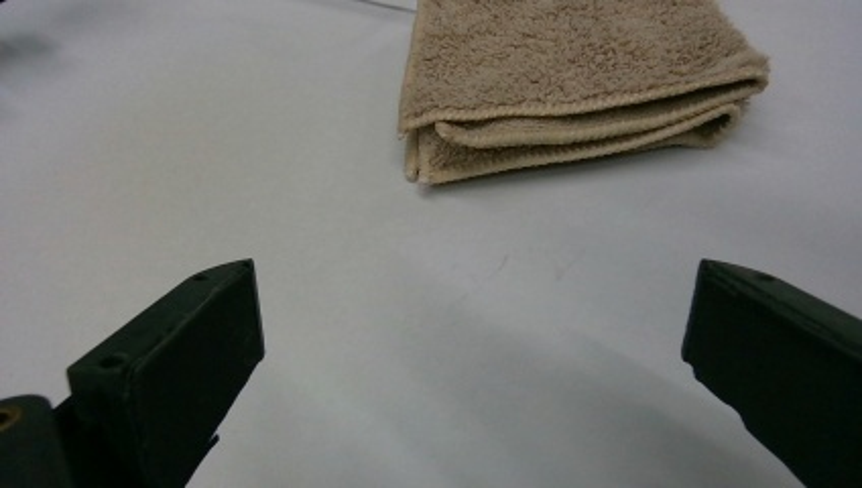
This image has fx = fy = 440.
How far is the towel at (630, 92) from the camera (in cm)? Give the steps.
Real size ≈ 12.8 cm
Endpoints: (401, 92), (759, 92)
Size in pixels = 759 − 401 = 358 px
Distance from the camera = focal length × real size ÷ size in pixels = 440 × 12.8 ÷ 358 = 15.7 cm
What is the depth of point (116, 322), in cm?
17.1
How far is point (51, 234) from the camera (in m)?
0.21
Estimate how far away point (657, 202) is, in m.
0.15
